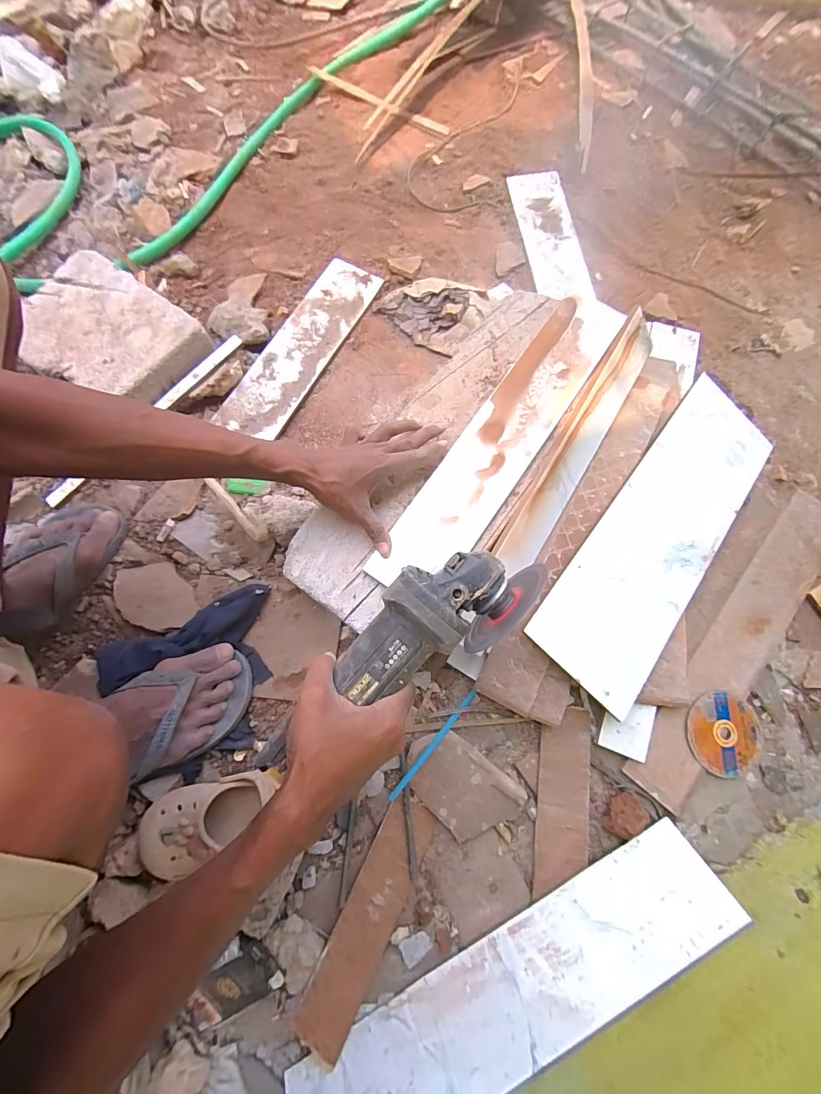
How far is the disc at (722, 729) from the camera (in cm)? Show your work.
Edge pixels: (722, 690), (722, 779)
Actual size ≈ 11.2 cm
Apparent size = 779 − 690 = 89 px
Focal length ≈ 400 px
Depth = focal length × actual size / apparent size = 400 × 11.2 / 89 = 50.3 cm
